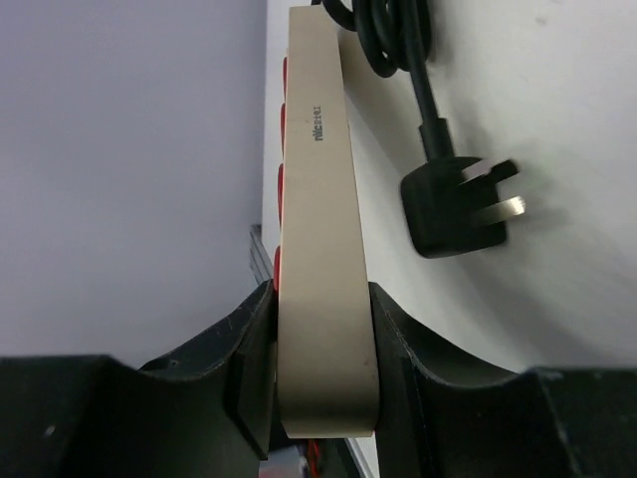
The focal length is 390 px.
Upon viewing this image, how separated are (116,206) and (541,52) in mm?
509

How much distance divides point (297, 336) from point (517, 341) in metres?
0.089

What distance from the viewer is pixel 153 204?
0.519 m

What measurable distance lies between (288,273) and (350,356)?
0.034m

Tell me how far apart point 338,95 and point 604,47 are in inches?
4.44

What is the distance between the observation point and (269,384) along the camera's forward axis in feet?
0.382

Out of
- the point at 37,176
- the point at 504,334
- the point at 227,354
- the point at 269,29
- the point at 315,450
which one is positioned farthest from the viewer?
the point at 37,176

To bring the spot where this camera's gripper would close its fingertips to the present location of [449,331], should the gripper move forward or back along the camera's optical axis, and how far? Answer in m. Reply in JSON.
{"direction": "forward", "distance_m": 0.038}

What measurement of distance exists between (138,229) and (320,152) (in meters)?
0.441

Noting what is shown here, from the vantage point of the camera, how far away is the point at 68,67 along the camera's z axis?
41.5cm

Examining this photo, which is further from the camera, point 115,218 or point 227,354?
point 115,218

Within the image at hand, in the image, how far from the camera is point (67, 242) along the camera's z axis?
0.503 metres

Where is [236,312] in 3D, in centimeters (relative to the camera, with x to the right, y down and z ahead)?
(-2.6, 1.9, 11.1)

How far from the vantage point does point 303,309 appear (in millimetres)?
121

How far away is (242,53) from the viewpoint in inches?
18.41

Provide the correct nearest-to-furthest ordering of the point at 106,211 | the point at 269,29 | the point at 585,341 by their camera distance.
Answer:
the point at 585,341, the point at 269,29, the point at 106,211

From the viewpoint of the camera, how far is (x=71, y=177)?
1.536 ft

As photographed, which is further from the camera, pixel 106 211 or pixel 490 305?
pixel 106 211

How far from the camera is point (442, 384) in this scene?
49 millimetres

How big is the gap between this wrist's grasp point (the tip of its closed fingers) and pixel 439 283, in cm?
7.0

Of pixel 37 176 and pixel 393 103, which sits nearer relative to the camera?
pixel 393 103

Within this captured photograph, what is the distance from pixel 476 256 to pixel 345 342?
80 millimetres

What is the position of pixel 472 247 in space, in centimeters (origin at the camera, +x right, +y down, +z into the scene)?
(5.4, 0.1, 14.5)

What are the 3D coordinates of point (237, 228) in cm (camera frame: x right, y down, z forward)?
(-13.2, -2.5, 58.1)

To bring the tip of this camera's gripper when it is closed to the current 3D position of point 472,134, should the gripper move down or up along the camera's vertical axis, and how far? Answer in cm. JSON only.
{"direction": "up", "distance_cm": 6.3}

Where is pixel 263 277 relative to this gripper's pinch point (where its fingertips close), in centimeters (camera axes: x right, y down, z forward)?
(-8.6, 2.6, 39.1)

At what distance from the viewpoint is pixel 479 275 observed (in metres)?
0.165
